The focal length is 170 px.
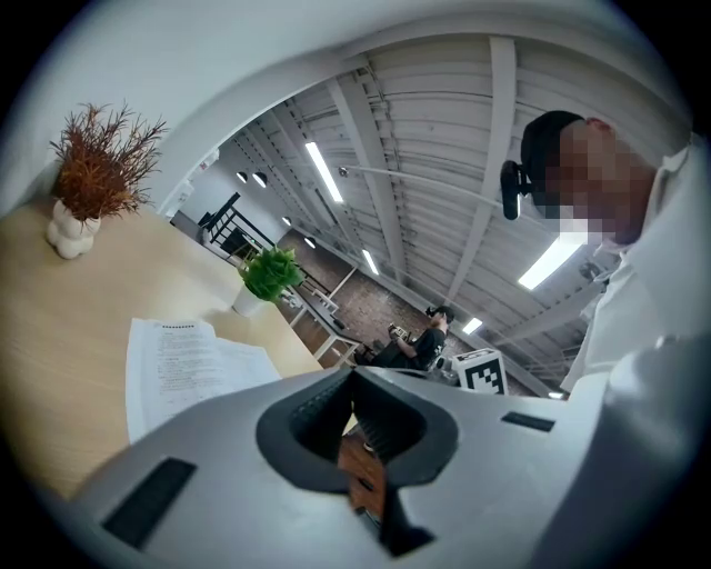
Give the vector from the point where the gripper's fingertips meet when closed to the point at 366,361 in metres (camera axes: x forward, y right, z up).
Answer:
(2.358, 0.171, -1.162)

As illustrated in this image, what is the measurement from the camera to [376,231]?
400.8cm

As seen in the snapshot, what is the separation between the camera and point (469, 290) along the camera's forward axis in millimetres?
3211

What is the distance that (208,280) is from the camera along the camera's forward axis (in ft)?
1.677

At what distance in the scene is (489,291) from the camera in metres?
2.771

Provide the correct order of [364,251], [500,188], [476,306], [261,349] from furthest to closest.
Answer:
[364,251]
[476,306]
[500,188]
[261,349]

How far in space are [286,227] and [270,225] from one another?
552 millimetres

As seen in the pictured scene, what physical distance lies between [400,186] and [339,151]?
4.180ft

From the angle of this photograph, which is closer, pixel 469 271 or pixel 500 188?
pixel 500 188

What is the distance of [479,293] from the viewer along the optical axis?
120.06 inches

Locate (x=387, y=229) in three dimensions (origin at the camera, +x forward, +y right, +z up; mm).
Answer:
(3079, 621, 1035)

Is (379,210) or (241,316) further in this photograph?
(379,210)

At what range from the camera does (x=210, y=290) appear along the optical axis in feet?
1.562

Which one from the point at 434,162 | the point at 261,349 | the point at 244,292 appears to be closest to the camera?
the point at 261,349

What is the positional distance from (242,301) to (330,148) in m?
3.272

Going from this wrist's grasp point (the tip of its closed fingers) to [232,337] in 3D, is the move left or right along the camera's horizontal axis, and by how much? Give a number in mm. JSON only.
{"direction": "left", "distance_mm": 344}

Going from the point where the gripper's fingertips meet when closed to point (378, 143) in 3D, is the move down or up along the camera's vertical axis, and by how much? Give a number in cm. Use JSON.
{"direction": "up", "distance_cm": 192.7}

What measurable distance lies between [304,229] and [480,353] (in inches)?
222.17

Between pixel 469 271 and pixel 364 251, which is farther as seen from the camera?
pixel 364 251

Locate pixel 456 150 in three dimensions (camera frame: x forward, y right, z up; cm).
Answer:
(137.5, 110.4, 145.2)

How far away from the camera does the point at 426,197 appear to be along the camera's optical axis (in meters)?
2.250

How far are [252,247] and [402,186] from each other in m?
2.903

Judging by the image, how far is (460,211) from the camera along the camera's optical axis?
201.5 cm

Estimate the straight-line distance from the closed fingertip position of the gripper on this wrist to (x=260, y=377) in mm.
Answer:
365

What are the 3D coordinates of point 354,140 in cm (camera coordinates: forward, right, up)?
(173.1, 0.6, 179.9)

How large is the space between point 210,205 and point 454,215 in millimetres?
6366

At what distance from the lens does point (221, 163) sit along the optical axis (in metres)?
3.535
